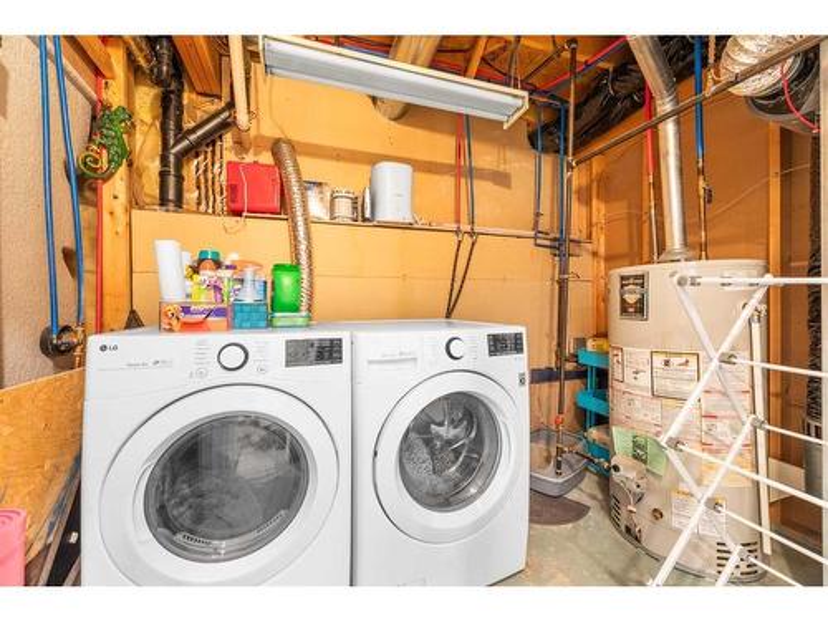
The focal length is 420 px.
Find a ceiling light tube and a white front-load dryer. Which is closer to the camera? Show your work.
Ceiling light tube: pixel (389, 80), depth ≈ 148.1 cm
White front-load dryer: pixel (217, 457), depth ≈ 119.1 cm
Comparison: 119.1 < 148.1
Closer to the camera: white front-load dryer
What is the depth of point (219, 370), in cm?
110.3
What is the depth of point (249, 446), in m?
1.212
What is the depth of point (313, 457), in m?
1.168
